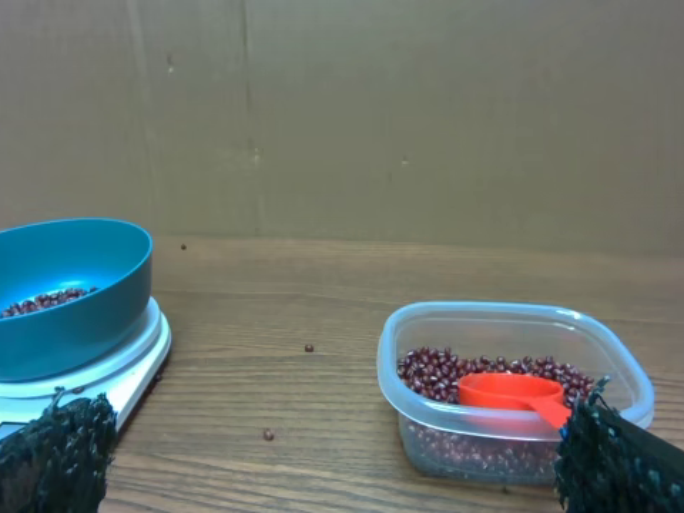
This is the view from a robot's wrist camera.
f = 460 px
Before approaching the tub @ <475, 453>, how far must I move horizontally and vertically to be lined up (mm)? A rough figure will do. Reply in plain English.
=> 77 mm right and 148 mm down, then it's aligned.
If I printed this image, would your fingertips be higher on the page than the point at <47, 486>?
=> Yes.
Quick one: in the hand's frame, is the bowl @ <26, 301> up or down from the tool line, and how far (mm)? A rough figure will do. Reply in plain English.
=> The TCP, moving up or down in the tool frame to center on the bowl @ <26, 301>, needs to go 134 mm down.
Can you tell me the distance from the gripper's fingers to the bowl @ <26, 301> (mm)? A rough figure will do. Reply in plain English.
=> Roughly 415 mm.
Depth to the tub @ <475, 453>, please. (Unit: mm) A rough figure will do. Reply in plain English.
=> The tub @ <475, 453> sits about 271 mm away.
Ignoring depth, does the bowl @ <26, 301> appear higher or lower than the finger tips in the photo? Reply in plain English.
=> In the photo, the bowl @ <26, 301> appears higher than the finger tips.
